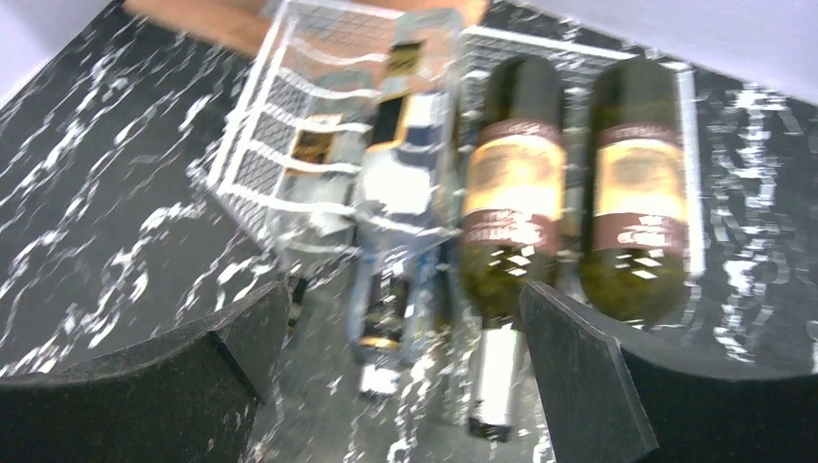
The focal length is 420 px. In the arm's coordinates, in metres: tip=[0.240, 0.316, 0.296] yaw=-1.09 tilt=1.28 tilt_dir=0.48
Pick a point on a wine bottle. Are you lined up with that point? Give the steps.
Wine bottle: pixel (515, 174)
Where the gripper would land, going straight down: (400, 346)
Gap right in the image ≈ 0.081 m
Gap up in the image ≈ 0.114 m
Image right, in the arm's axes = (cos(yaw), sin(yaw)) = (cos(-1.09), sin(-1.09)) = (0.462, -0.887)
Image up, in the arm's axes = (-sin(yaw), cos(yaw)) = (0.887, 0.462)
Move = gap right · image right + gap up · image up = 0.081 · (0.462, -0.887) + 0.114 · (0.887, 0.462) = (0.139, -0.019) m
Target = tip + move = (0.240, 0.316) + (0.139, -0.019) = (0.379, 0.297) m
Distance to move = √(0.139² + (-0.019)²) = 0.140 m
Lined up (within 0.02 m)? 0.140 ≥ 0.02, so no
